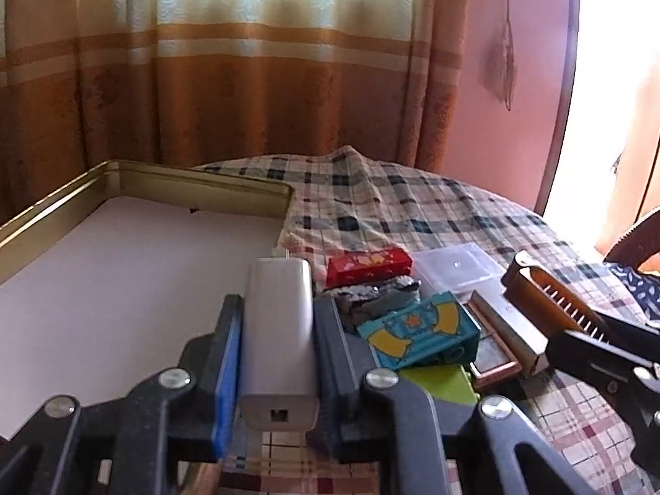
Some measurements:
<question>In a mirrored copy of the camera image, which side of the white charger block seen at x=276, y=333 would the comb seen at x=556, y=302 appear on: left or right?</question>
<answer>left</answer>
<question>Rotate the picture 90 degrees anticlockwise: which edge, top or bottom, is the comb seen at x=556, y=302 now closer to?</question>
<answer>top</answer>
